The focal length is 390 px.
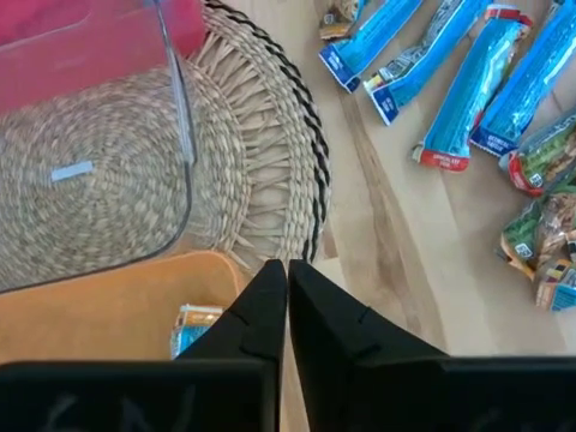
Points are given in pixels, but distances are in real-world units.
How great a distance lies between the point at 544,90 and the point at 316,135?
0.159 metres

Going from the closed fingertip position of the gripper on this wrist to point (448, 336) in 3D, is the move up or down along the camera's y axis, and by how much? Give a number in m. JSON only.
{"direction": "down", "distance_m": 0.066}

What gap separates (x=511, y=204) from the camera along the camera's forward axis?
29.0cm

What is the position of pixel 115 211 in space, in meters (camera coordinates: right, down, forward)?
(-0.141, -0.003, 0.310)

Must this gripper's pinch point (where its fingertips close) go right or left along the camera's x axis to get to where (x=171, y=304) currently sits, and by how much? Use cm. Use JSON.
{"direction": "left", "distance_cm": 9.1}

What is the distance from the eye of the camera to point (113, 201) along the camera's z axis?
0.311 metres

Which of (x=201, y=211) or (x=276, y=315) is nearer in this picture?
(x=276, y=315)

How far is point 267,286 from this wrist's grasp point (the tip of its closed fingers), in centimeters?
2.4

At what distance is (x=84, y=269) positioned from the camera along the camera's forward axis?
30.5cm

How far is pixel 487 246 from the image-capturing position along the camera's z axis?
0.942ft

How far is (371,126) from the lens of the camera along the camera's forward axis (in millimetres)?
308

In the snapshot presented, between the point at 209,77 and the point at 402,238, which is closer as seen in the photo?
the point at 402,238

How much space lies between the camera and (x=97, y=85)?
330 mm

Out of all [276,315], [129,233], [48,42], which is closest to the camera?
[276,315]

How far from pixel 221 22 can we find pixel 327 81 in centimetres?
10.6

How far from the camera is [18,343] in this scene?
29.9cm

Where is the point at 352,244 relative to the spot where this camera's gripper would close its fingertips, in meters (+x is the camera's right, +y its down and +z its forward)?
(0.046, 0.003, 0.186)

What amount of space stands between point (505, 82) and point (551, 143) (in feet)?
0.178

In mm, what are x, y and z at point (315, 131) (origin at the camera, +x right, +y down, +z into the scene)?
(20, -66, 308)

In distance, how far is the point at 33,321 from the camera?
30.1cm

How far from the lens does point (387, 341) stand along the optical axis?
66mm

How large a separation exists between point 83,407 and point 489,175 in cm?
31.2

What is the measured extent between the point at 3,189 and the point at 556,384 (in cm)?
39.9

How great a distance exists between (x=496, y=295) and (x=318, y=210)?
135mm

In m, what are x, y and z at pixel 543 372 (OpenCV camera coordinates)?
(0.023, 0.014, 0.038)

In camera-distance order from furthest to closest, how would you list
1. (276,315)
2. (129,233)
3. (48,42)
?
(129,233) → (48,42) → (276,315)
